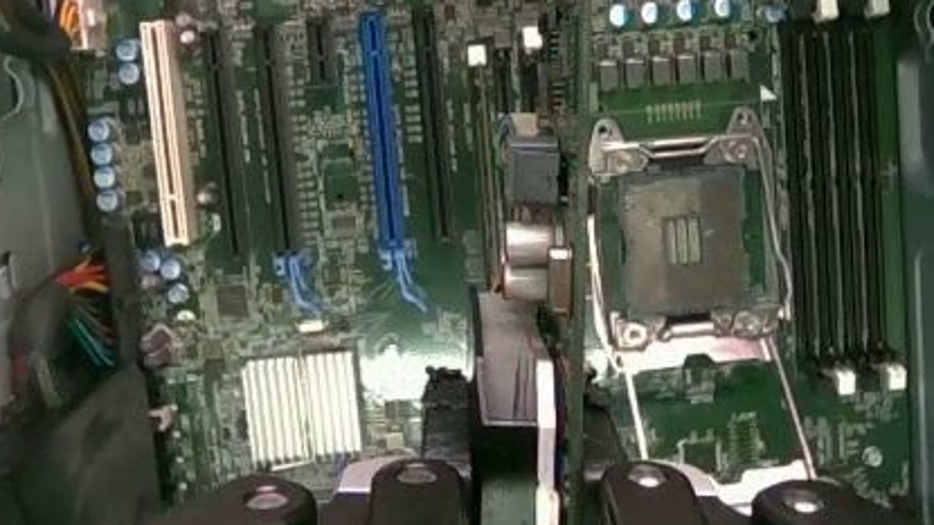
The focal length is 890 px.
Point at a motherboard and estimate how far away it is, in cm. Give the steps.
Location: (336, 120)
Opposite edges: (103, 210), (895, 152)
Size in the image = sqrt((895 - 103)^2 + (210 - 152)^2) = 794 px
Physical size: about 31.6 cm
Depth = focal length * physical size / size in the image = 890 * 31.6 / 794 = 35.4 cm
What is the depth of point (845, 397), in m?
0.363
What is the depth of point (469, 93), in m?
0.350
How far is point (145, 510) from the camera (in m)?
0.325
